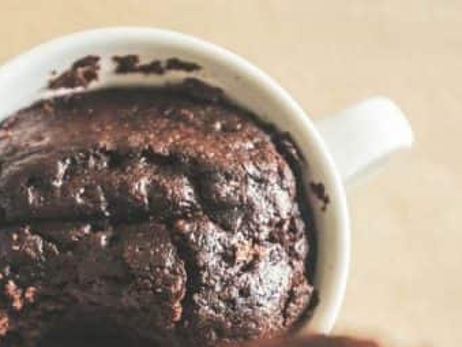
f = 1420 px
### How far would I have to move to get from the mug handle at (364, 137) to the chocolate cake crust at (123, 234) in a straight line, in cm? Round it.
About 6 centimeters.

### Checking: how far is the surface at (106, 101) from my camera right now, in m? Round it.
About 0.30 meters.

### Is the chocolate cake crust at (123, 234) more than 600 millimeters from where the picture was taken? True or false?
False.

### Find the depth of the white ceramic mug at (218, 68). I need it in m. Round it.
About 0.29 meters.

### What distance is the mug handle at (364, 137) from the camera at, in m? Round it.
About 0.29 meters.

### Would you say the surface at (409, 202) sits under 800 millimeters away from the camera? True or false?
True.

